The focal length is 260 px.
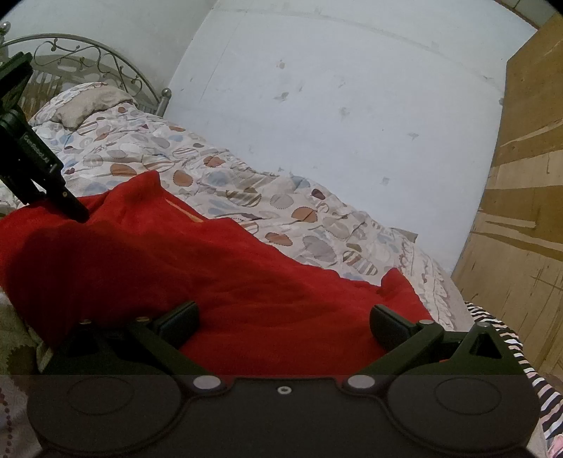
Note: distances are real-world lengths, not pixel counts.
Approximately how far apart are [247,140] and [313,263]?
4.558ft

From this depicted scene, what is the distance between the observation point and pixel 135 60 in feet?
4.078

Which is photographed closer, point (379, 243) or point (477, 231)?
point (379, 243)

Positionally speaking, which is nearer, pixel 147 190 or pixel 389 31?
pixel 147 190

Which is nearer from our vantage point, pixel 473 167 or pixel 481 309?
pixel 481 309

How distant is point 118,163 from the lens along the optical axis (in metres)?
0.493

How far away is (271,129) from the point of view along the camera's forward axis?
1542 mm

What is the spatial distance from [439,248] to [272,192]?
3.907 ft

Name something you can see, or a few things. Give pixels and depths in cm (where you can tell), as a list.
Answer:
- wooden panel [520,183]
- striped black-and-white cloth [510,338]
- pillow [92,102]: 67.7 cm

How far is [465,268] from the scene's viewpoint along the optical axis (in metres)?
1.197

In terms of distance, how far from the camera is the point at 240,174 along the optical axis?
2.168ft

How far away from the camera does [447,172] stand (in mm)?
1302

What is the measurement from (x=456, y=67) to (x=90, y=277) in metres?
2.013

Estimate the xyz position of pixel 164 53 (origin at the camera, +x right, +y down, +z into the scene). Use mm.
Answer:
(-896, -1416, 1436)

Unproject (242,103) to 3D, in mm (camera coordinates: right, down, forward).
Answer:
(-283, -931, 1565)

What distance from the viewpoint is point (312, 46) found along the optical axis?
4.587 ft

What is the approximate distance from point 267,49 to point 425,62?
1.083m

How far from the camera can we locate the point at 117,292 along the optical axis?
9.6cm
